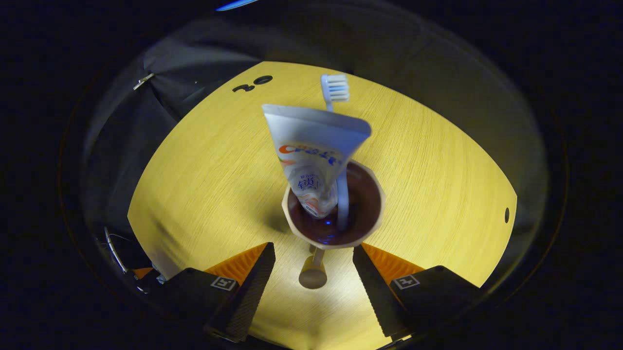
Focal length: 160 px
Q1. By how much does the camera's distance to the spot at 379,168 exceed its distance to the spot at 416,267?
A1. 0.15 metres

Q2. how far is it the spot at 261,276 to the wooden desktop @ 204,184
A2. 0.23 metres

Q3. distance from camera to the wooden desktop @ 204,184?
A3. 0.24 metres

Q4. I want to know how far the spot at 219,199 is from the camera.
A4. 0.23 metres

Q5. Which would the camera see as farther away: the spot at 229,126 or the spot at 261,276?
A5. the spot at 229,126

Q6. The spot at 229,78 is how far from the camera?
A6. 0.39 metres

